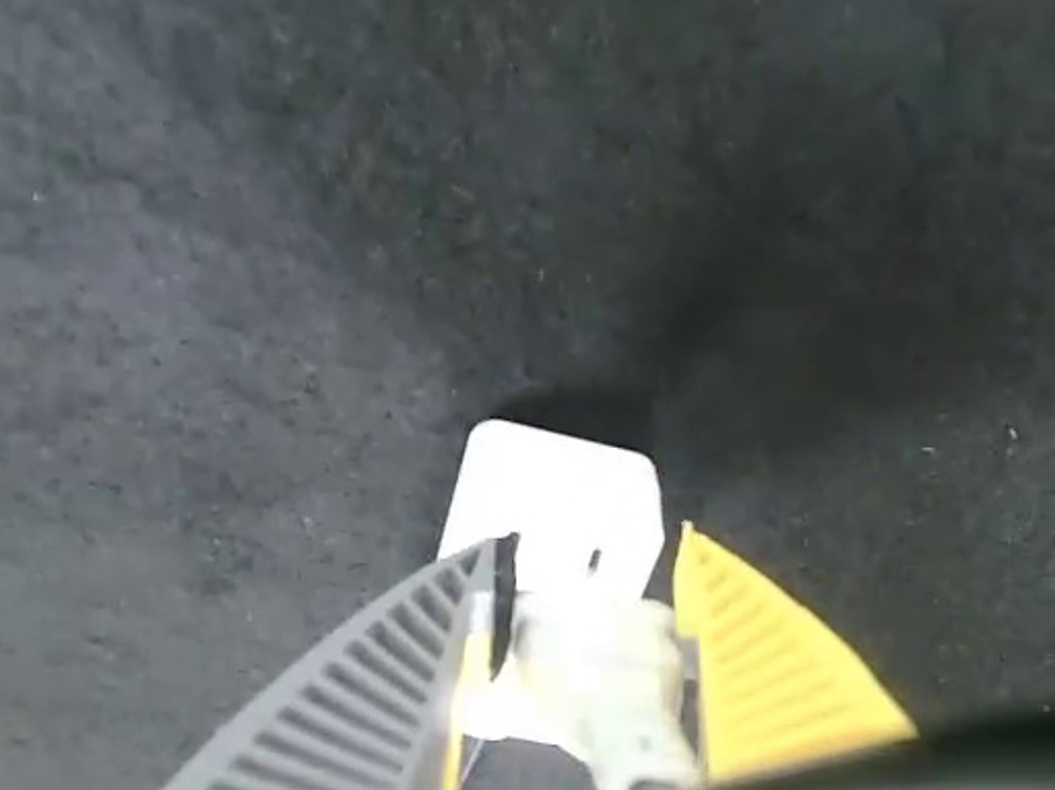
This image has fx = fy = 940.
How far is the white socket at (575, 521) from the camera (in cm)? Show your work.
Physical span ≈ 3.2 cm
Edges: (454, 491), (663, 543)
Span in the image = sqrt((663 - 454)^2 + (543 - 491)^2) = 215 px
Distance from the camera = focal length * physical span / span in the image = 940 * 3.2 / 215 = 14.0 cm
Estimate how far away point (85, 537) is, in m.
0.15
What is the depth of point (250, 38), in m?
0.12
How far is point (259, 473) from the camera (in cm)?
14.7
